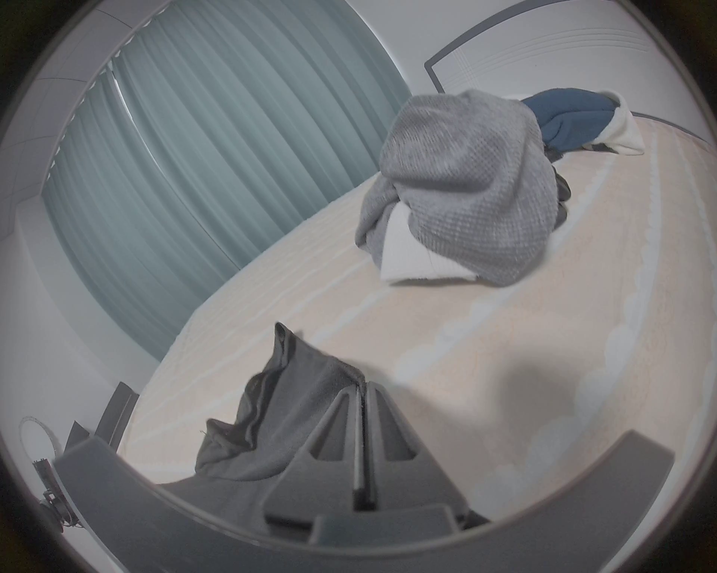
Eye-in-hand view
<question>What's the depth of point 470,404 in this frame? Answer in centimetres.</question>
<answer>Roughly 7.5 cm from the viewpoint.</answer>
<question>Of the two, point 210,348 and point 280,354, which one is farther back?</question>
<answer>It would be point 210,348.</answer>
<question>Estimate the distance from the camera to point 299,218. Answer in centimetres.</question>
<answer>Approximately 120.0 cm.</answer>
<question>Can you estimate how far point 525,280 is from point 292,179? Answer in centimetres.</question>
<answer>It comes to 130.0 cm.</answer>
